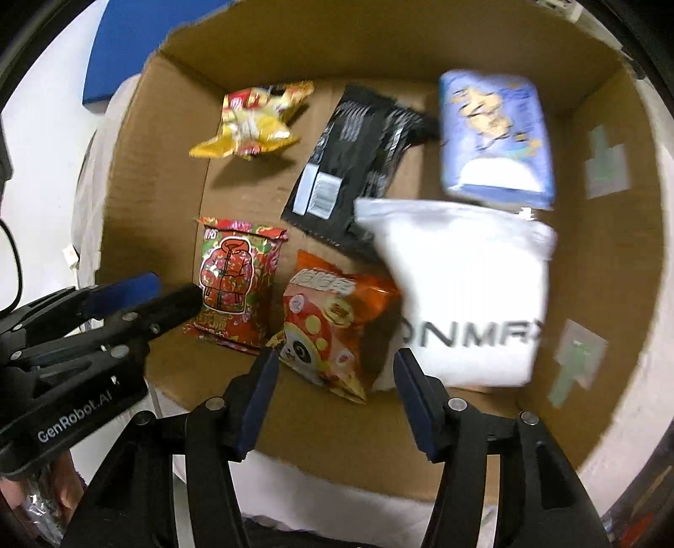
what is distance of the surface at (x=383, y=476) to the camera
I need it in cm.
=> about 10.1 centimetres
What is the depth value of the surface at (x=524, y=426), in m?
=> about 0.061 metres
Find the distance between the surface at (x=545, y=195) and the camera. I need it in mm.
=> about 118 millimetres
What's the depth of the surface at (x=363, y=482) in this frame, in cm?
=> about 9.8 centimetres
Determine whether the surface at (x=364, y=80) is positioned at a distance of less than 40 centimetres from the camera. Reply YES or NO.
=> YES
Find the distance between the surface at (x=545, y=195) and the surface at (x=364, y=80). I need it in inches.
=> about 6.4 inches
